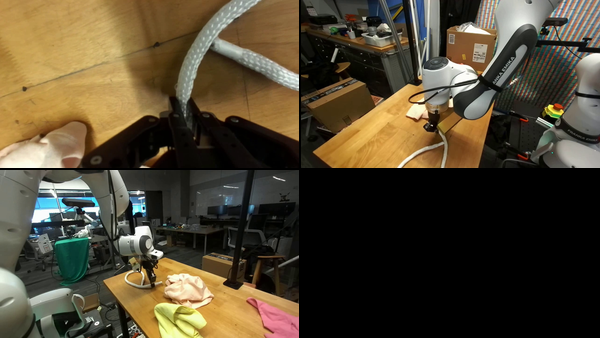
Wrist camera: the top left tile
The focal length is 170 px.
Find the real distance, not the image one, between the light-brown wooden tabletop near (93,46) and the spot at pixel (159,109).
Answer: ~9.0 centimetres.
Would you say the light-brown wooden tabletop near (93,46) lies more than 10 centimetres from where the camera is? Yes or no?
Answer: Yes.
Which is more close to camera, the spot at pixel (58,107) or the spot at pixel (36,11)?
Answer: The spot at pixel (36,11).
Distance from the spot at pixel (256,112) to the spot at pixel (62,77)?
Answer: ~20.0 centimetres.
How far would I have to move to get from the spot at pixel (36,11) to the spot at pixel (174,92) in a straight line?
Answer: ~14.4 centimetres.
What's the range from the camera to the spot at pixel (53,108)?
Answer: ~18.7 centimetres.
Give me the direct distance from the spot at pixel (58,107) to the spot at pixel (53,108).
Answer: ~0.7 centimetres.
